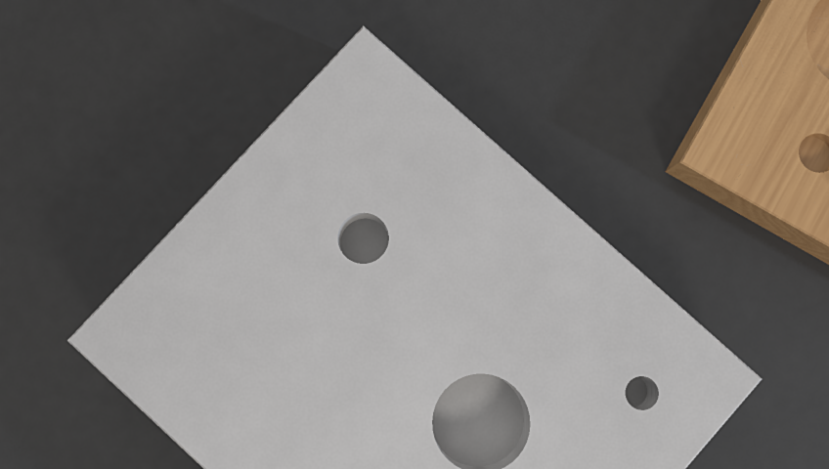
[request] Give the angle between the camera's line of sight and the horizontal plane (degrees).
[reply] 84°
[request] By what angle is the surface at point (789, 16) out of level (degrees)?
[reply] 0°
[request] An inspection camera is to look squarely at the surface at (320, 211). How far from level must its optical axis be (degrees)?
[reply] 90°
